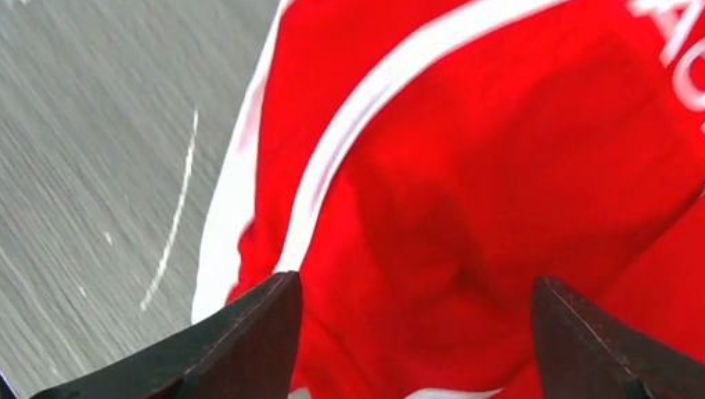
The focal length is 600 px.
### Which is further off, pixel [586, 172] or pixel [105, 139]?
[1] pixel [105, 139]
[2] pixel [586, 172]
1

### Camera-wise, pixel [492, 288] or pixel [103, 47], which is closer?
[1] pixel [103, 47]
[2] pixel [492, 288]
2

### What is the depth value of pixel [139, 168]?
[1] 95 mm
[2] 248 mm
[3] 59 mm
[4] 153 mm
2

### How far into the scene is pixel [340, 306], counting from the camera?
[1] 380 mm
[2] 202 mm
2

### how far pixel [103, 47] from pixel [328, 196]
[1] 470 mm
[2] 917 mm
[3] 241 mm
[4] 123 mm
4

### Find the depth of pixel [328, 196].
[1] 383 mm
[2] 201 mm
[3] 728 mm
2

